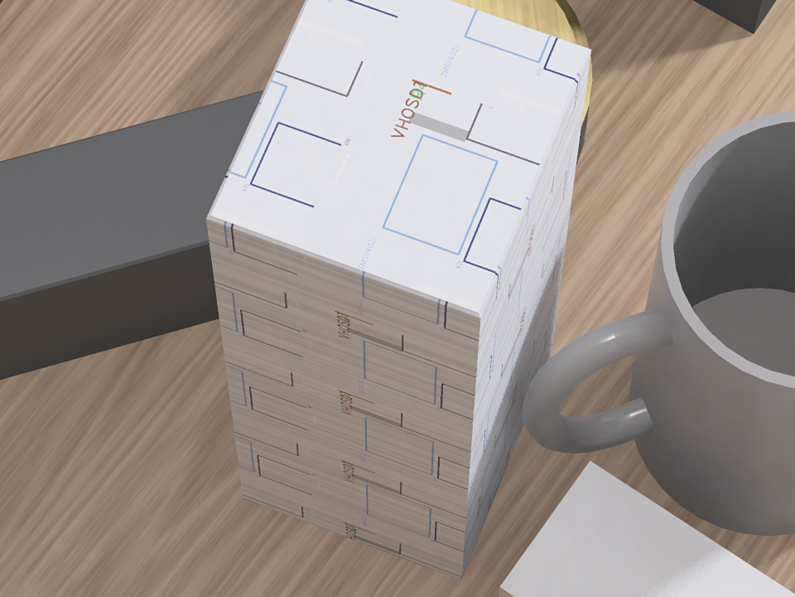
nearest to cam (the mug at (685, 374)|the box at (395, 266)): the box
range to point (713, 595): 812 millimeters
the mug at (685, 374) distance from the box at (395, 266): 132 millimeters
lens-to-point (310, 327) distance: 729 millimeters
